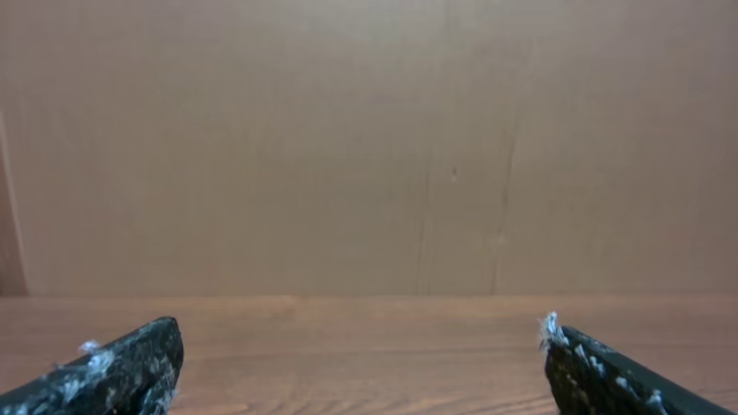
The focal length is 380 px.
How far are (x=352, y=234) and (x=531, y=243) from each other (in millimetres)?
333

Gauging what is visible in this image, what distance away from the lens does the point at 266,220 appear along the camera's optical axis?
636 millimetres

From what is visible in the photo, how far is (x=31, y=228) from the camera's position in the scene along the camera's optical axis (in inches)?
23.81

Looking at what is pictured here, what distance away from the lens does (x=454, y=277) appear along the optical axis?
69.6cm

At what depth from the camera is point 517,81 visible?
61.5 cm

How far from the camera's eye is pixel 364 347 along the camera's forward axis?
0.534 metres

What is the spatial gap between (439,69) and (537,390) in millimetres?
479

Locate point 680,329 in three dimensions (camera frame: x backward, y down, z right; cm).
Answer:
(-60.8, 19.9, 50.9)

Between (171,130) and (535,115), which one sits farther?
(535,115)

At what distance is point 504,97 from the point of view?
62.1 cm

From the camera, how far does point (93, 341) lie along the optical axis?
0.521 meters

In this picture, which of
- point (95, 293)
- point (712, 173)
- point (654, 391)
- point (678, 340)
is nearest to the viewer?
point (654, 391)

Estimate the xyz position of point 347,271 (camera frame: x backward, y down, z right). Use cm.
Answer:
(-67.3, 11.4, -4.1)

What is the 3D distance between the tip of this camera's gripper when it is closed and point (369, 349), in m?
0.465

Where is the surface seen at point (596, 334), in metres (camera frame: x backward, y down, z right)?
(-0.584, 0.200, 0.356)

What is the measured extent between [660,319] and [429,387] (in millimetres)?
457

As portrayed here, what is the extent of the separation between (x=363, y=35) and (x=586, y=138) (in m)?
0.422

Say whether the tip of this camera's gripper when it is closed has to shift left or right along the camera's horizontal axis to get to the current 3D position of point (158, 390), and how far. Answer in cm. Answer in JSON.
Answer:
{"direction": "left", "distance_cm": 4.7}

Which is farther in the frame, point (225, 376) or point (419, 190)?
point (419, 190)

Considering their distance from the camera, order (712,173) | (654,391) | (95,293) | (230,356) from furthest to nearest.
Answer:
(712,173) → (95,293) → (230,356) → (654,391)

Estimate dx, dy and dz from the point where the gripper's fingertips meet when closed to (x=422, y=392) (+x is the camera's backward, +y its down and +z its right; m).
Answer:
(-0.359, 0.191, 0.065)

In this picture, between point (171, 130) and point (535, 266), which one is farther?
point (535, 266)

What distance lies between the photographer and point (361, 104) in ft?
1.975

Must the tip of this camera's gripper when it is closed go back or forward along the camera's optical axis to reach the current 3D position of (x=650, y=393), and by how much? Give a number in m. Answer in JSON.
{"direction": "back", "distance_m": 0.032}

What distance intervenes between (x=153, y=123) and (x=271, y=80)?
196 mm

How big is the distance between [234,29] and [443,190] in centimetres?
41.7

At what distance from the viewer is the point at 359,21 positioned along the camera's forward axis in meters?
0.568
